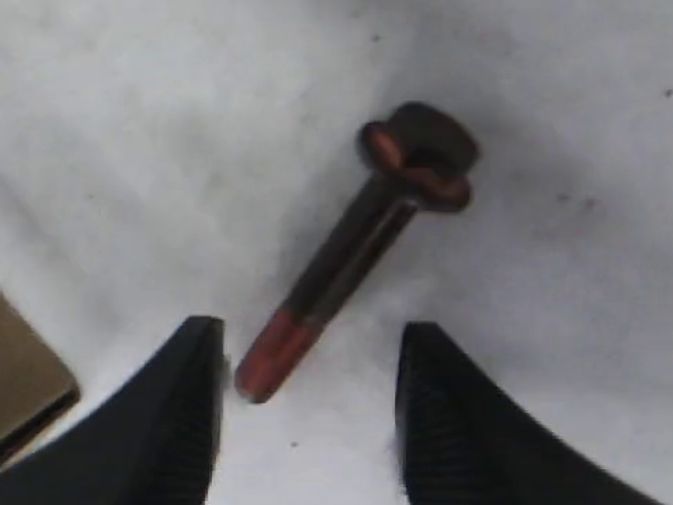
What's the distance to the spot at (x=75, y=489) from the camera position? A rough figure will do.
7 cm from the camera.

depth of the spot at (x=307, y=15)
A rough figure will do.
12 cm.

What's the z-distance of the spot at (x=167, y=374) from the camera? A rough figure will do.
Around 10 cm.

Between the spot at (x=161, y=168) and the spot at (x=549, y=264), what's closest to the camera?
Closer: the spot at (x=549, y=264)

